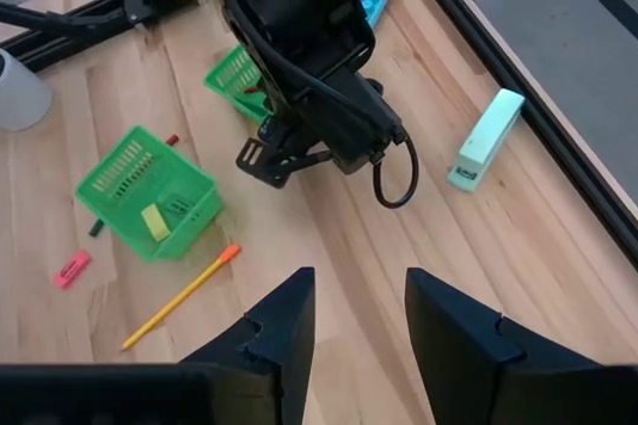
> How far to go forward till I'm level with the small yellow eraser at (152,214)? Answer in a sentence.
Only counting the approach direction, the small yellow eraser at (152,214) is forward of the fingertip plane by 14.2 in.
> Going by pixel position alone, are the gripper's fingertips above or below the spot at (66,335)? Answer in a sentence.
In the photo, the gripper's fingertips are above the spot at (66,335).
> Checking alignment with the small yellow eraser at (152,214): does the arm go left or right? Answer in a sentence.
The small yellow eraser at (152,214) lies to the gripper's left.
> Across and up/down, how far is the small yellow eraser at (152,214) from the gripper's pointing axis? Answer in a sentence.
The sideways and vertical offset from the gripper's axis to the small yellow eraser at (152,214) is 9.1 in to the left and 4.5 in down.
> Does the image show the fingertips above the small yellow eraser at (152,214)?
No.
